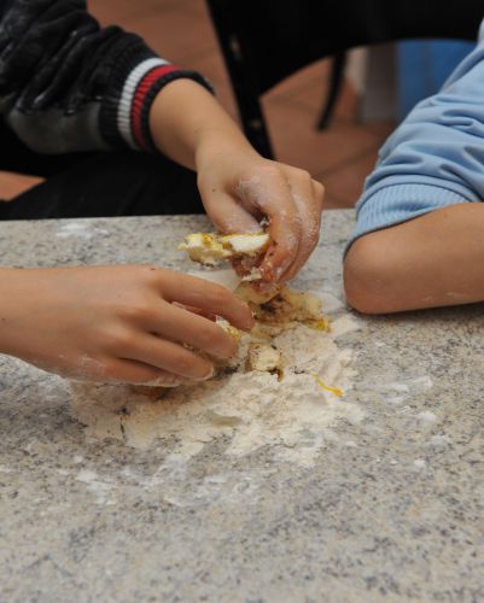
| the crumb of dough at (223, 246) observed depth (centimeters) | 74.7 |
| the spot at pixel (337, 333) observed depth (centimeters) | 75.7 |
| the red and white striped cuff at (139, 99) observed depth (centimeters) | 94.3 |
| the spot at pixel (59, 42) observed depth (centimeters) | 95.3 |
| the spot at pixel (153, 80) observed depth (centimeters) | 94.4 |
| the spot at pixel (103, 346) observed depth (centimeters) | 65.4 |
